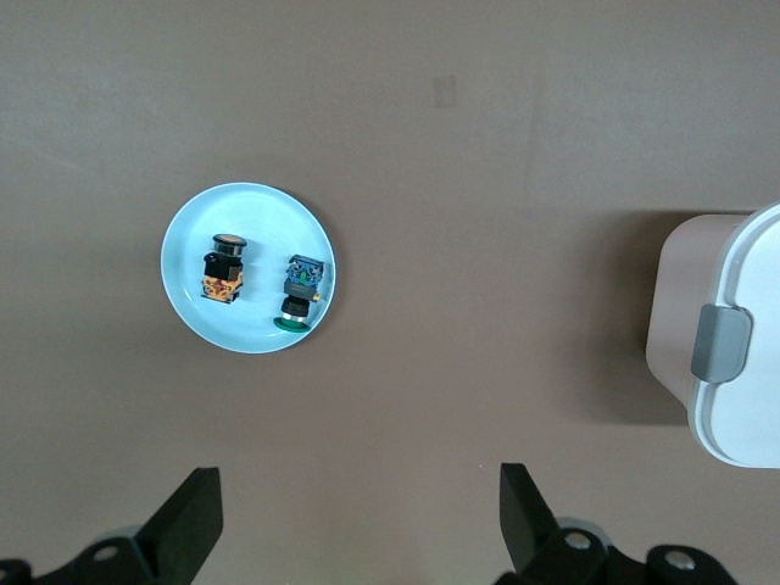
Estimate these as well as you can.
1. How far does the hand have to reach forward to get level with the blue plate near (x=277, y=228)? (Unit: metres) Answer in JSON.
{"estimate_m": 0.354}
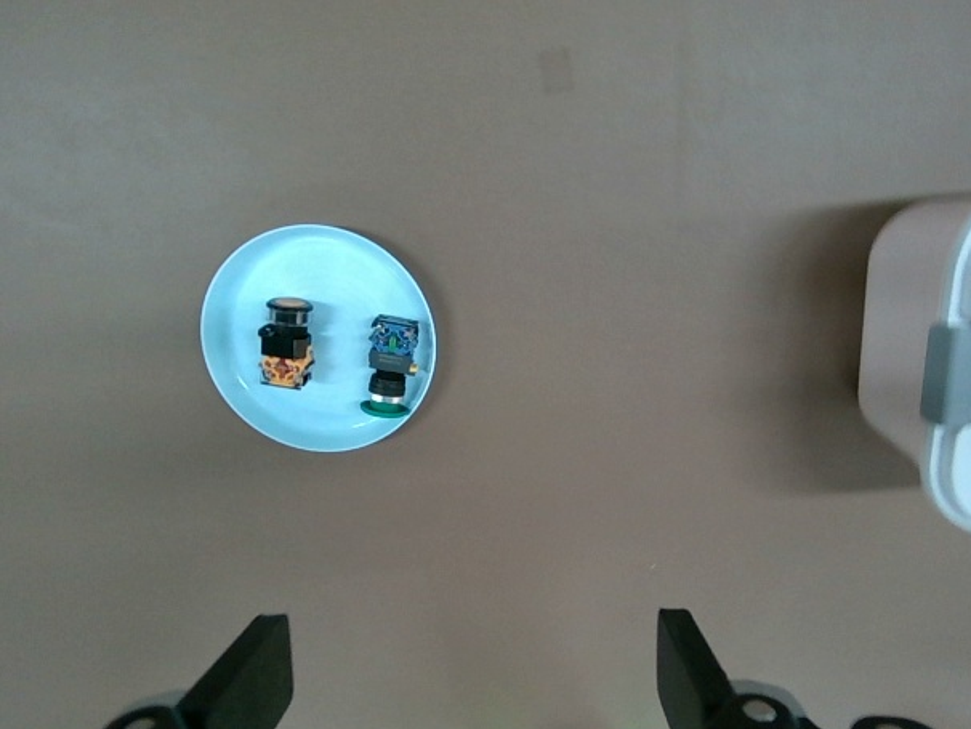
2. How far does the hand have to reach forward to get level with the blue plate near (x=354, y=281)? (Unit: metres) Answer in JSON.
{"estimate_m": 0.344}
